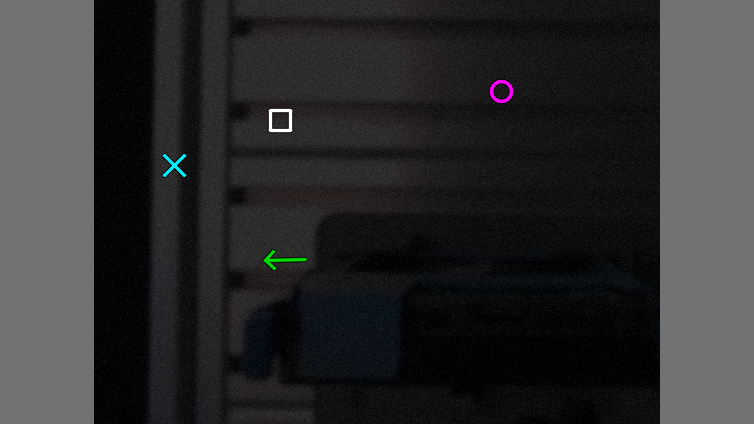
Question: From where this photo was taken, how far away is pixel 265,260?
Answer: Approximately 370 mm

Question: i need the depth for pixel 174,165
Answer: Approximately 373 mm

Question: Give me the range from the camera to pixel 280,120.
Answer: Approximately 365 mm

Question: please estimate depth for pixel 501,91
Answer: Approximately 346 mm

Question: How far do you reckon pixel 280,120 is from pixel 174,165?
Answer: Approximately 54 mm

